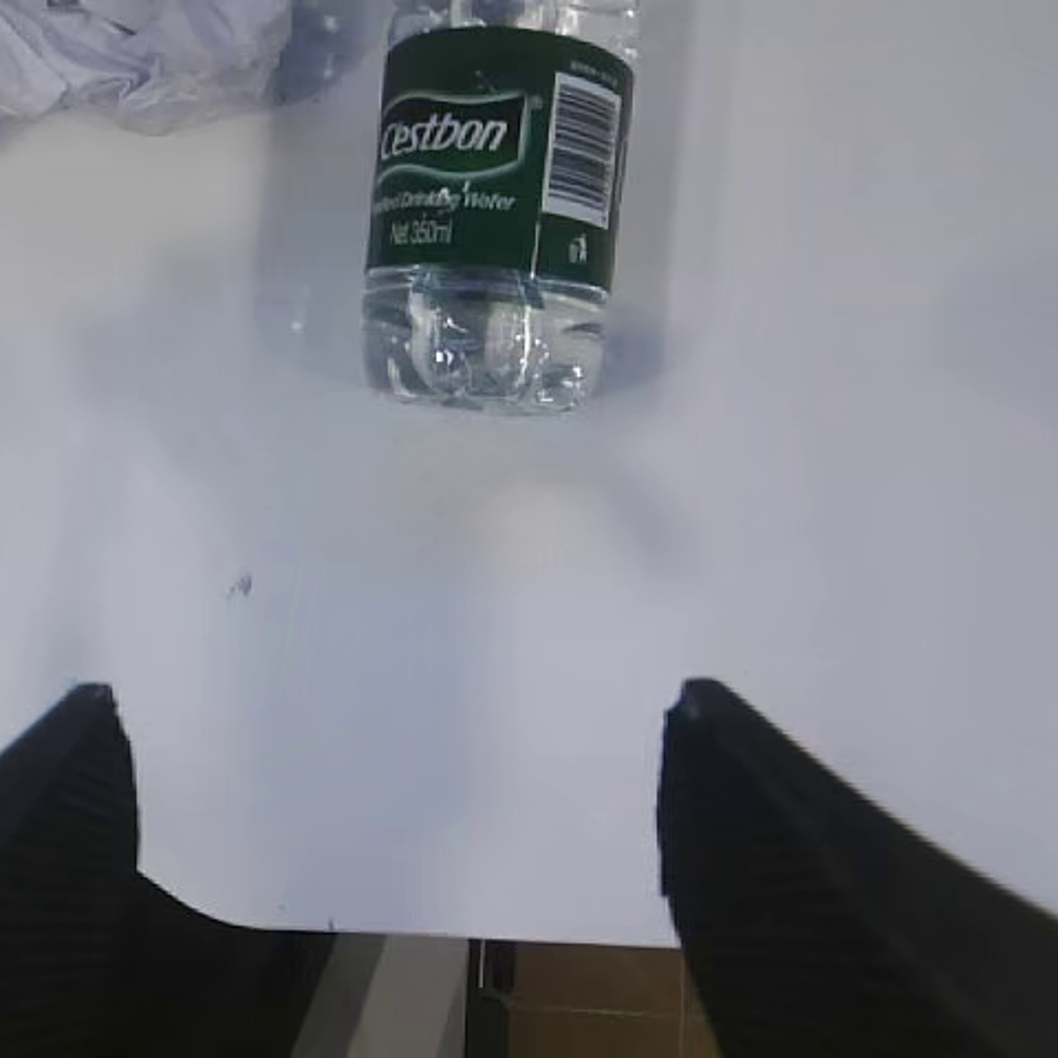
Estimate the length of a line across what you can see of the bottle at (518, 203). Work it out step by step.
True size ≈ 5.9 cm
Endpoints: (373, 189), (619, 214)
Size in pixels = √((619 − 373)² + (214 − 189)²) = 247 px
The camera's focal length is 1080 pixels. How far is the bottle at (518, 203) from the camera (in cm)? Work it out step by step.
Depth = focal length × true size ÷ size in pixels = 1080 × 5.9 ÷ 247 = 25.8 cm
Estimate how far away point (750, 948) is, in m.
0.095
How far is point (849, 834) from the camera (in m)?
0.085
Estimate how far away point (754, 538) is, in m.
0.295
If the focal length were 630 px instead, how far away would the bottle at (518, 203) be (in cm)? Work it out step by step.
Depth = focal length × true size ÷ size in pixels = 630 × 5.9 ÷ 247 = 15.0 cm
